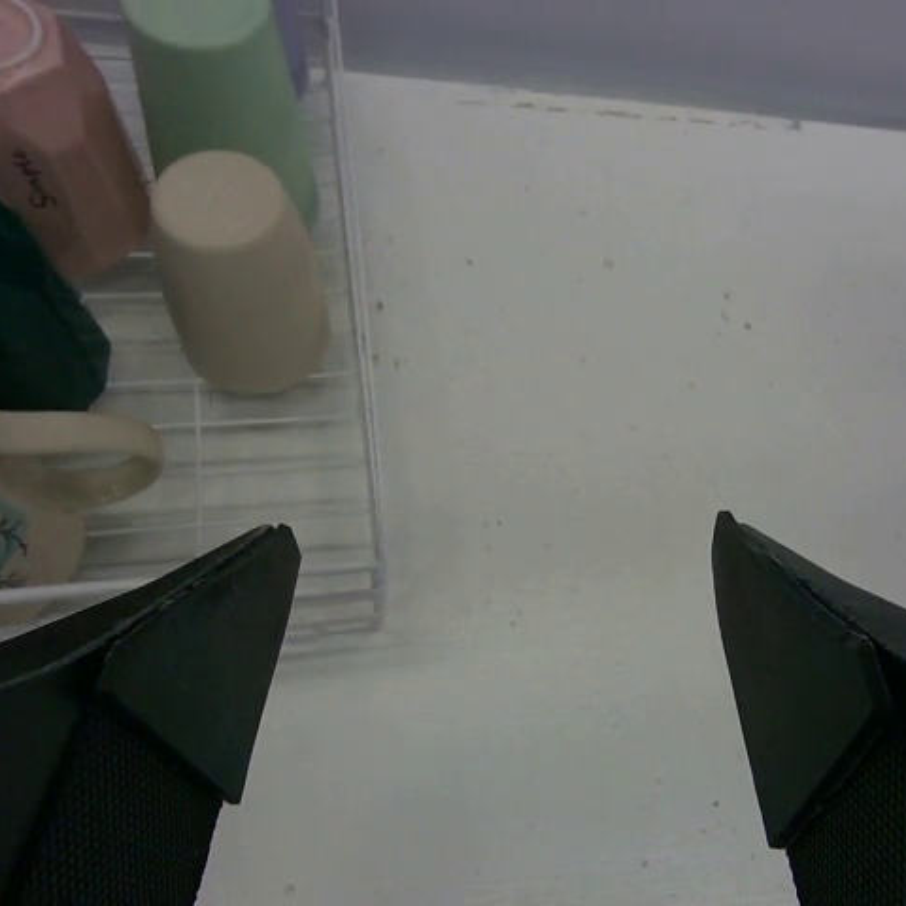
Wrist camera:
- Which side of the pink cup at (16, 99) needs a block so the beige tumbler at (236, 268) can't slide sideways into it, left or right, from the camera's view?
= right
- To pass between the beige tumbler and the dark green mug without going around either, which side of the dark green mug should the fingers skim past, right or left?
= right
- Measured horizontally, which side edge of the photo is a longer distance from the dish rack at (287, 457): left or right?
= right
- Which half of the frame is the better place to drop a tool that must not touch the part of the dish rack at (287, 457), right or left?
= right
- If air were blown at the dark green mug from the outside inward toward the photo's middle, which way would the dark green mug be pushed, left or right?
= right
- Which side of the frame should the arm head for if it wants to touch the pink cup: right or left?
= left
